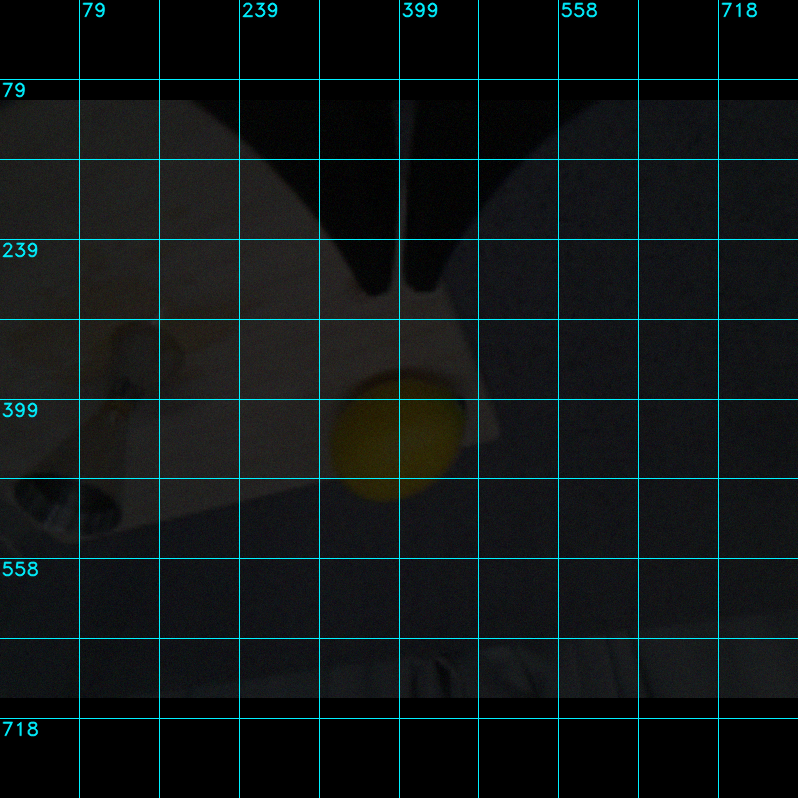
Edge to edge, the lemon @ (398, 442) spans eight centimetres.
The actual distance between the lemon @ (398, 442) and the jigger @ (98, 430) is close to fifteen centimetres.
